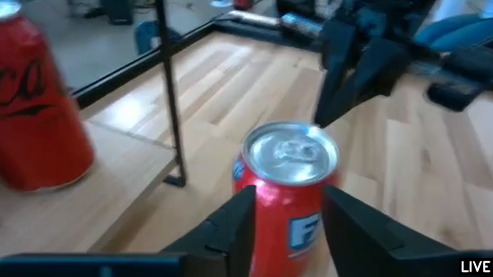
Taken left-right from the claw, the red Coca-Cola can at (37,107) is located 156 mm left.
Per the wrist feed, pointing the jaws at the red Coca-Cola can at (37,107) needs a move up.
